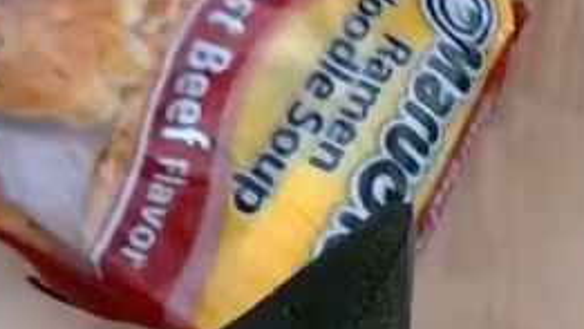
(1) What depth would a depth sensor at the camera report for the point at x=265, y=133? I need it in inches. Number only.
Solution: 6.5
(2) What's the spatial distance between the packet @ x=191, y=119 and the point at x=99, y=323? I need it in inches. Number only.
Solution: 2.1
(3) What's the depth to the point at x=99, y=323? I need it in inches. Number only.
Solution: 7.1
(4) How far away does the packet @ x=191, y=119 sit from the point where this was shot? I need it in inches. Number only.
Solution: 6.5
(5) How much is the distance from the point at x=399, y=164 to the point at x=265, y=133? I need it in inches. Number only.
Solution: 1.2
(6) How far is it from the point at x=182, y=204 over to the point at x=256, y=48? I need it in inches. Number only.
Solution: 1.5
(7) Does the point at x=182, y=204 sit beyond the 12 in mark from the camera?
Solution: No.
